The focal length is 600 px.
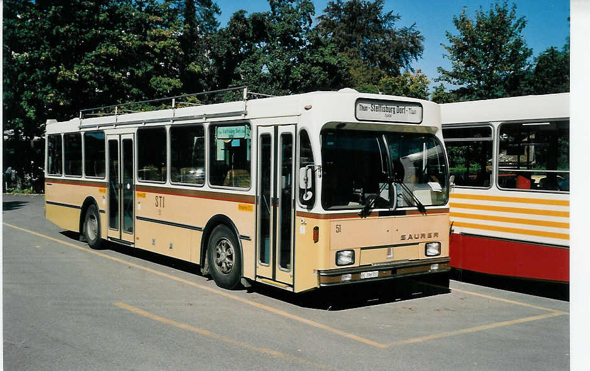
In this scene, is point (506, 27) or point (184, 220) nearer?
point (184, 220)

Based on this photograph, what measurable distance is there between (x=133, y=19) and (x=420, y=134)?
92.2 feet

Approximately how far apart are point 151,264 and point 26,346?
5.44m

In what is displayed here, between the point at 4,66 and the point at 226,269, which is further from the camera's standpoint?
the point at 4,66

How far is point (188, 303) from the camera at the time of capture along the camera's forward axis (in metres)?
8.64

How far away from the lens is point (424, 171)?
8836mm

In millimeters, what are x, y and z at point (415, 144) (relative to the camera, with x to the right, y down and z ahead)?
(1756, -591, 8805)

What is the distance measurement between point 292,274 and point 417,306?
1952 mm

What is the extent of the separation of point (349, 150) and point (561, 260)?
3.67m

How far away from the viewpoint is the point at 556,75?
20031 millimetres

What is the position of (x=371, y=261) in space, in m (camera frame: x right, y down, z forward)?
(1.03, 1.02, 8.13)

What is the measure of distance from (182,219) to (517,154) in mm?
5756

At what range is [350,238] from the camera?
26.0 feet

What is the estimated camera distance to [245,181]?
30.1 ft

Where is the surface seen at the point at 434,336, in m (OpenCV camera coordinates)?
(1.65, 1.78, 7.10)

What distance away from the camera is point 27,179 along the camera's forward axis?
3416cm

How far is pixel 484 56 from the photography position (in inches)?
965

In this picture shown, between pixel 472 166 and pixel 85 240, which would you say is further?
pixel 85 240

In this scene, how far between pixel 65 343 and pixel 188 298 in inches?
98.6

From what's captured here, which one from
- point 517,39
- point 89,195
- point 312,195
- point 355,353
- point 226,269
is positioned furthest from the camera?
point 517,39

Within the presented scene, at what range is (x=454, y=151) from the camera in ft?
34.5

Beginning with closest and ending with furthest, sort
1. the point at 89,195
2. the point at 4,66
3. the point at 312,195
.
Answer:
the point at 312,195
the point at 89,195
the point at 4,66

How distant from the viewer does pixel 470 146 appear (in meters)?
10.3
